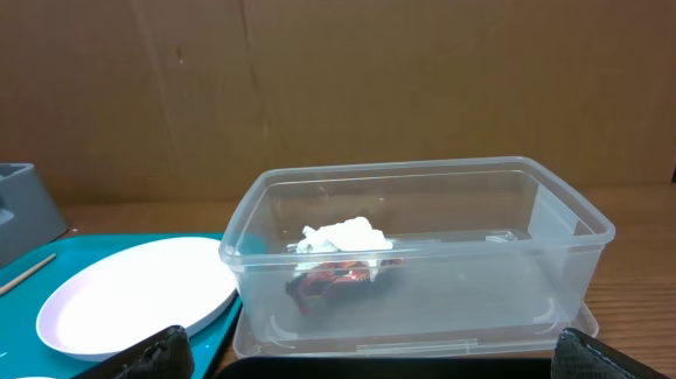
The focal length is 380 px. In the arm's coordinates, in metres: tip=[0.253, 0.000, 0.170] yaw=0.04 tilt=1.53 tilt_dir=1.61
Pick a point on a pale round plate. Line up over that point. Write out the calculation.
Pale round plate: at (159, 286)
Going straight down, the gripper lands: below the picture
Error right in the picture ~ -0.239 m
Error up in the picture ~ 0.260 m
Picture right, in the arm's axes = (cos(yaw), sin(yaw)) = (cos(0.04), sin(0.04)) = (0.999, 0.040)
Picture up, in the arm's axes = (-sin(yaw), cos(yaw)) = (-0.040, 0.999)
Move = error right * picture right + error up * picture up = -0.239 * (0.999, 0.040) + 0.260 * (-0.040, 0.999) = (-0.249, 0.250) m
Target = tip + move = (0.253, 0.000) + (-0.249, 0.250) = (0.004, 0.250) m
Distance to move = sqrt((-0.249)**2 + 0.250**2) = 0.353 m
Already lined up (within 0.02 m)? 0.353 >= 0.02, so no
